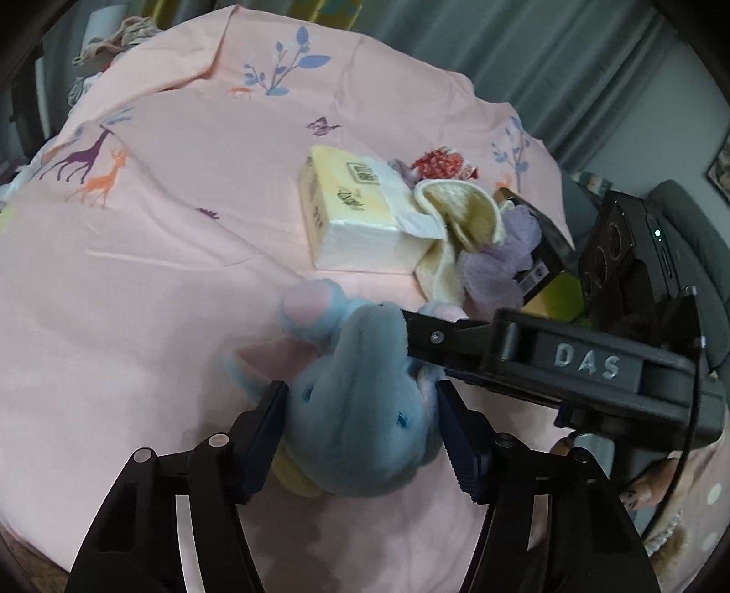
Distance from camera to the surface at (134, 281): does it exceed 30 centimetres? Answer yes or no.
no

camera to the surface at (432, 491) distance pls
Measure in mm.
around 139 millimetres

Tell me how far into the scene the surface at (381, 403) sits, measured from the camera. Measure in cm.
around 8.6 centimetres

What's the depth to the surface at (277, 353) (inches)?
around 5.4 inches

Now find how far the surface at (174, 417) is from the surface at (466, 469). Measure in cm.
around 12.8 centimetres

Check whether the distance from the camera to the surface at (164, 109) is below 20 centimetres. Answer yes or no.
no

